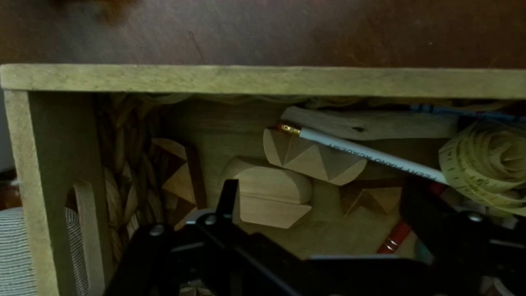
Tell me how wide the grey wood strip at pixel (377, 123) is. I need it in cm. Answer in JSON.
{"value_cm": 2.0}
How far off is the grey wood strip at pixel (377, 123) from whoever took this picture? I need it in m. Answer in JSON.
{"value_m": 0.205}
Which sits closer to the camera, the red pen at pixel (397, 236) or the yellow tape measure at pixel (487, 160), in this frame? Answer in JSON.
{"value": "yellow tape measure"}
